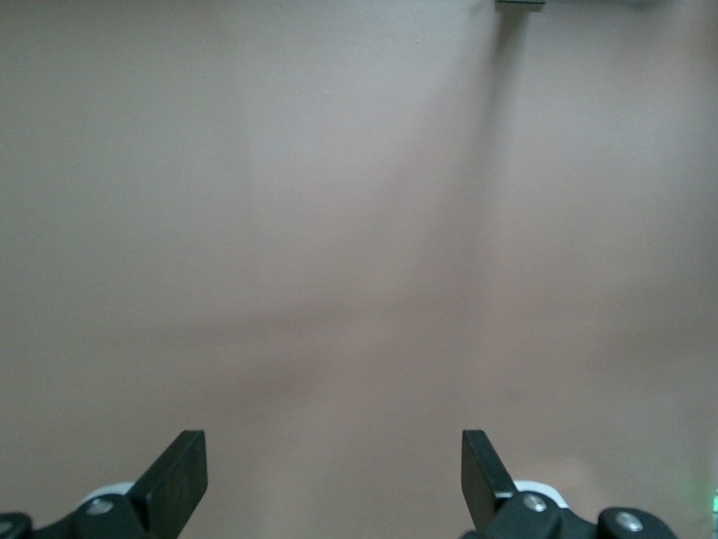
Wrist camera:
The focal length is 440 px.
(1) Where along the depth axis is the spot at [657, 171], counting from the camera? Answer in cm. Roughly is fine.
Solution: Roughly 72 cm.
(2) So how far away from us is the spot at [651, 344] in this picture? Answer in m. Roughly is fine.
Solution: Looks like 0.76 m.
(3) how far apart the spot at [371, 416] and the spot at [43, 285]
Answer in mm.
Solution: Straight line: 488 mm.
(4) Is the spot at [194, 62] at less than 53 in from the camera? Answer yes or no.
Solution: yes
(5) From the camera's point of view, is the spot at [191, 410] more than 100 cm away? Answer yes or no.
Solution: no
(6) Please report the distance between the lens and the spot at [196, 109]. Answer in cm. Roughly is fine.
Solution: Depth: 57 cm.
